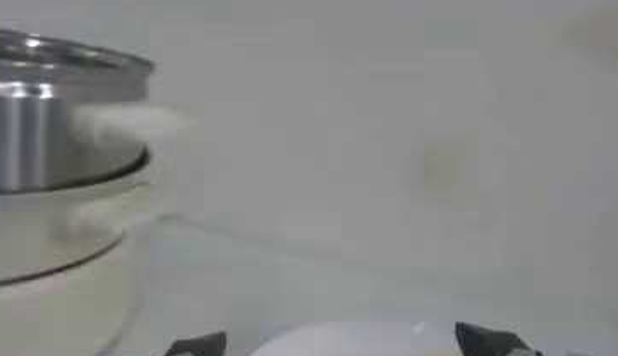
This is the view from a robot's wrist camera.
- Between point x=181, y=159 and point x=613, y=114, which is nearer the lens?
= point x=613, y=114
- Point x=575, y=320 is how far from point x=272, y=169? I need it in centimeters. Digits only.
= 40.2
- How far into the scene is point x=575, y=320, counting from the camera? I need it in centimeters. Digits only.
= 65.0
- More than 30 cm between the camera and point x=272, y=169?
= yes
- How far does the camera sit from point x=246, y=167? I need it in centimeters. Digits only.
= 69.1
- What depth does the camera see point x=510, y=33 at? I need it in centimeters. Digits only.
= 61.7
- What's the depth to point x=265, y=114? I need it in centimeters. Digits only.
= 67.7
